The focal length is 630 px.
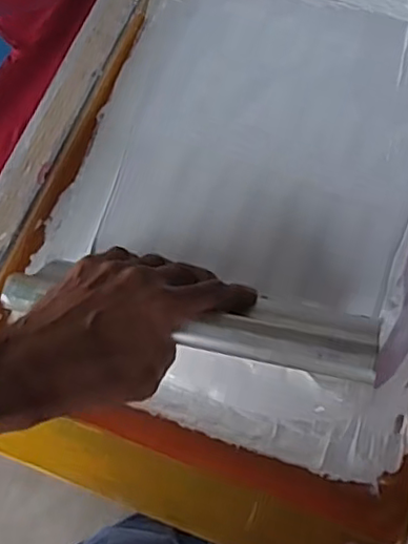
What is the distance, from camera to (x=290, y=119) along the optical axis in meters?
0.613

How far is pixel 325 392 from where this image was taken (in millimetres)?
531

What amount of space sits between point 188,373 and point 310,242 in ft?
0.529

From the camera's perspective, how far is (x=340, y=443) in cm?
53.0

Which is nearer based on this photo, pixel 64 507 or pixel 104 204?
pixel 104 204

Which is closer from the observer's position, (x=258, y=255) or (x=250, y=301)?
(x=250, y=301)

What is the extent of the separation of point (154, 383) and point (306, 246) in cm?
22.5

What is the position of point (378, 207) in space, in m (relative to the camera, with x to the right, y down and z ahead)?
(0.164, -0.061, 0.583)

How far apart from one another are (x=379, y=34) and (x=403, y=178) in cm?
16.5

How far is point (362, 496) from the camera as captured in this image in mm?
516

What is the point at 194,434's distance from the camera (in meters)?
0.540

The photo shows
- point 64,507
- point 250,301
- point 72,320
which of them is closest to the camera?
point 72,320

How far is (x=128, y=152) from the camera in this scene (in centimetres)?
61.1

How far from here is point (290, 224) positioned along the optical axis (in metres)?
0.586

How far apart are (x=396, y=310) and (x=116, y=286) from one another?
269 mm

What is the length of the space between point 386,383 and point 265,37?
364 millimetres

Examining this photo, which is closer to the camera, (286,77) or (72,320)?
(72,320)

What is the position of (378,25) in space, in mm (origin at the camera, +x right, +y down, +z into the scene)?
(184, -260, 630)

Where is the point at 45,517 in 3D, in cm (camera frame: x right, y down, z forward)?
(-32.5, 50.1, 141.4)

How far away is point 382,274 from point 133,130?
0.276 m

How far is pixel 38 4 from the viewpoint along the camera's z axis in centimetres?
63.7

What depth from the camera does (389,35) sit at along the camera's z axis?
0.627 m

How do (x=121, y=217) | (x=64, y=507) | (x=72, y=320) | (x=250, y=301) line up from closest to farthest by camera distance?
(x=72, y=320)
(x=250, y=301)
(x=121, y=217)
(x=64, y=507)
